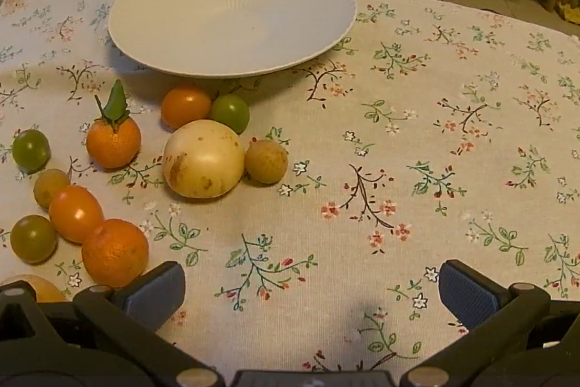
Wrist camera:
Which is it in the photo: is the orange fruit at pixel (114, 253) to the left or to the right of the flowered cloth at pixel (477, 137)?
Left.

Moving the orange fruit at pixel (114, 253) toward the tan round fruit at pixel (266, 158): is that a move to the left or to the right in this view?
Right.

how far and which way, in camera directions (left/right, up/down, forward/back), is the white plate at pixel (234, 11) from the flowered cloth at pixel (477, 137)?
Left 0.198 metres; up 0.127 metres; forward 0.071 metres.

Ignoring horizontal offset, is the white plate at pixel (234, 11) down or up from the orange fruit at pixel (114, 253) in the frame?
Up.

